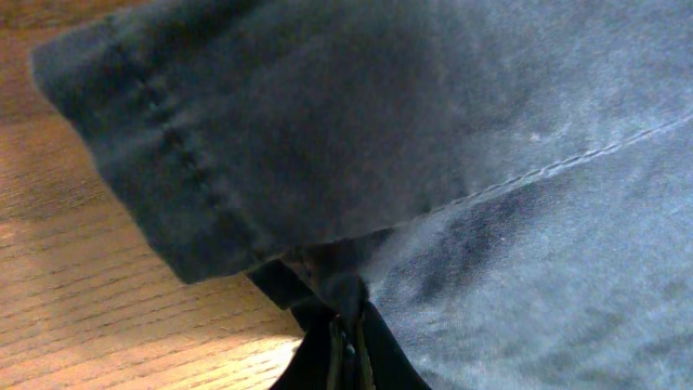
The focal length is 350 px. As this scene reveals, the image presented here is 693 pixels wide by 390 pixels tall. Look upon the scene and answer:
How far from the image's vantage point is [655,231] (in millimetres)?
103

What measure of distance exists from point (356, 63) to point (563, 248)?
0.077 m

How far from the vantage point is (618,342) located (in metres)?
0.115

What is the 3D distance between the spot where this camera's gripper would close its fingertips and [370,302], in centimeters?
0.9

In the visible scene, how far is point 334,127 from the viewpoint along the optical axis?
0.076 meters

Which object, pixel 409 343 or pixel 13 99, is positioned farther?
pixel 409 343

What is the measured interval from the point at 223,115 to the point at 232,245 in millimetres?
28

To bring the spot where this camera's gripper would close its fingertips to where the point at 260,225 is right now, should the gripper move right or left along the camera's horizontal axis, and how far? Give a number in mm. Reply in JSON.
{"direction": "left", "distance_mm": 19}

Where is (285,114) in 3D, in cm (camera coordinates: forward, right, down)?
(7.3, -1.3, -1.7)

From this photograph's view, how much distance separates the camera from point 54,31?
0.066m

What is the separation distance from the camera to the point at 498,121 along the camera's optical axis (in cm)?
8.6

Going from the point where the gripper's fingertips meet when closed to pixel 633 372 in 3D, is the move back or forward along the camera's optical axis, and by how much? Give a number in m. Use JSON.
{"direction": "forward", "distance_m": 0.026}

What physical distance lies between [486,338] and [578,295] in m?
0.032

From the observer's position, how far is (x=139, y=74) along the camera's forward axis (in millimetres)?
67

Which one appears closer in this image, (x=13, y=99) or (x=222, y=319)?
(x=13, y=99)

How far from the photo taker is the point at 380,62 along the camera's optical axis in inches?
2.97

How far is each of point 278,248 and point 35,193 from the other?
2.05 inches

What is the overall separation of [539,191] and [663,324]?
0.241 ft

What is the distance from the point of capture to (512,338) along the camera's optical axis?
0.104 meters

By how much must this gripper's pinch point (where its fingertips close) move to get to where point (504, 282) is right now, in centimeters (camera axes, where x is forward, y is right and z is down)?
(0.3, 4.4, -1.0)

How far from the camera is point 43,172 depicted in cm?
7.3

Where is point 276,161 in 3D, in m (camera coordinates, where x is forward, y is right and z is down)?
(0.075, -0.016, -0.007)

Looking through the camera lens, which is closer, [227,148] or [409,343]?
[227,148]

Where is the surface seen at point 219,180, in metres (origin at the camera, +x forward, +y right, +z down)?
(0.073, -0.027, -0.003)

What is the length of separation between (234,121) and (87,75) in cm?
2.8
